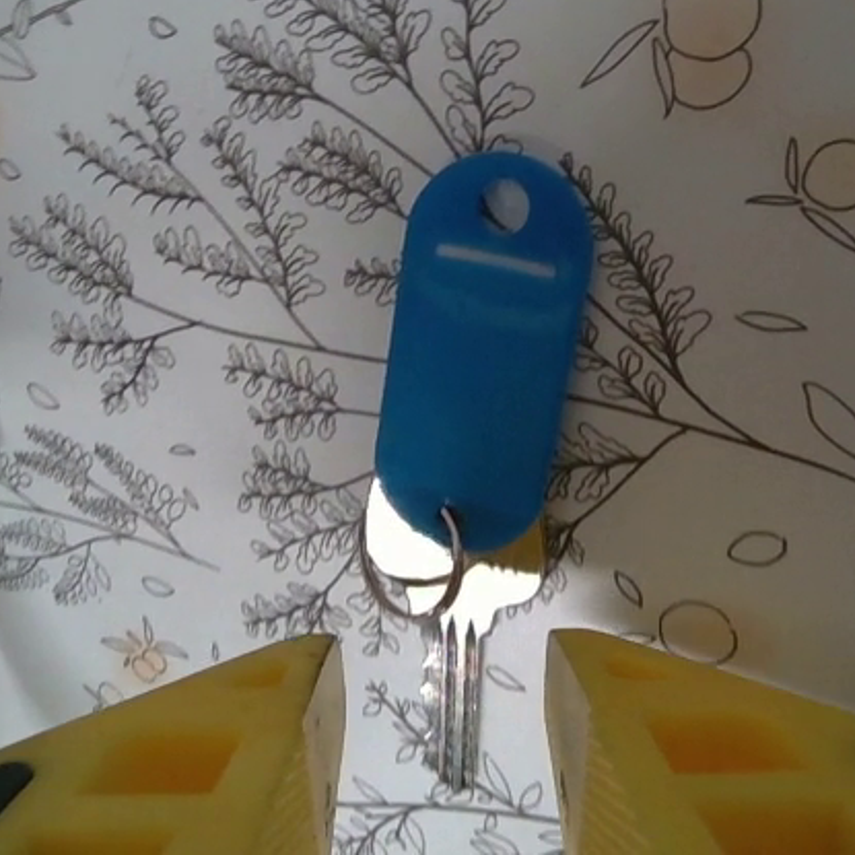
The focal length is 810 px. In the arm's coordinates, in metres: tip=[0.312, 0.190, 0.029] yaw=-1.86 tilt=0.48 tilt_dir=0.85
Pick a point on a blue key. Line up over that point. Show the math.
Blue key: at (474, 363)
Where the gripper would land: (494, 600)
Error right in the image ≈ 0.000 m
Error up in the image ≈ 0.034 m
Image right, in the arm's axes = (cos(yaw), sin(yaw)) = (cos(-1.86), sin(-1.86)) = (-0.285, -0.958)
Image up, in the arm's axes = (-sin(yaw), cos(yaw)) = (0.958, -0.285)
Move = error right · image right + error up · image up = 0.000 · (-0.285, -0.958) + 0.034 · (0.958, -0.285) = (0.033, -0.010) m
Goal = tip + move = (0.312, 0.190) + (0.033, -0.010) = (0.345, 0.180) m
Distance to move = √(0.033² + (-0.010)²) = 0.034 m
Lined up already (within 0.02 m)? 0.034 ≥ 0.02, so no
